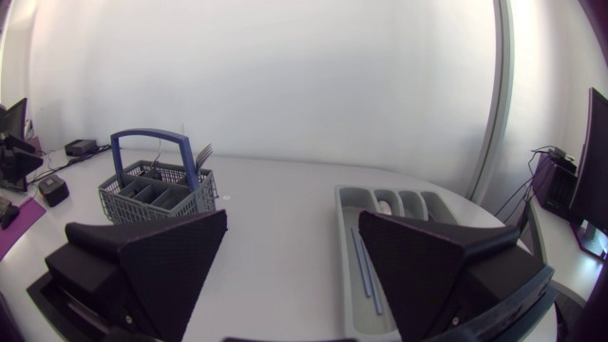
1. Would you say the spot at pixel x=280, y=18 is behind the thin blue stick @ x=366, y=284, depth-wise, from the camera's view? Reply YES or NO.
YES.
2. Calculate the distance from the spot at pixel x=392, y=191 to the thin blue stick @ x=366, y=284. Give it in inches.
10.0 in.
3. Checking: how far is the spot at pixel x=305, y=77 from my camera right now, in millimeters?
672 mm.
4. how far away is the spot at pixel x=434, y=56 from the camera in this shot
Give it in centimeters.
59.7 cm.
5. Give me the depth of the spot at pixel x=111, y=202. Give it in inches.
10.9 in.
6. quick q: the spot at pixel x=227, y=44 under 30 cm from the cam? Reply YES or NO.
NO.
